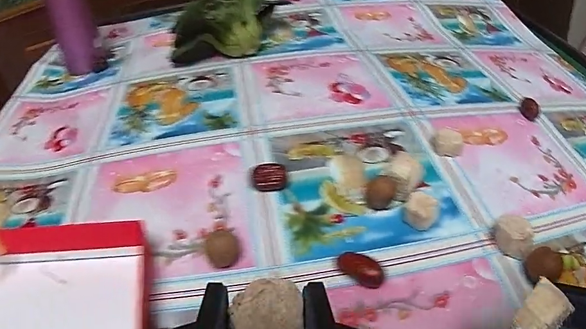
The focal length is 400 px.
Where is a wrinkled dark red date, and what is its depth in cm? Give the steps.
Location: (360, 266)
Edges: (337, 257), (385, 281)
Size in pixels = sqrt((385 - 337)**2 + (281 - 257)**2) = 54 px
True size ~ 3.0 cm
Depth = focal length * true size / size in pixels = 400 * 3.0 / 54 = 22.2 cm
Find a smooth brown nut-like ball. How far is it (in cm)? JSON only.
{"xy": [222, 249], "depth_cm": 22.9}
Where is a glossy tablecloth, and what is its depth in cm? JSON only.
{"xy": [394, 82], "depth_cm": 38.2}
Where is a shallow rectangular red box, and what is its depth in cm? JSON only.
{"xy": [8, 233], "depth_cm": 22.3}
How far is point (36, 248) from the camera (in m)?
0.232
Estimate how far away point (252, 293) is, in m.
0.118
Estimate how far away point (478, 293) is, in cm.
20.4
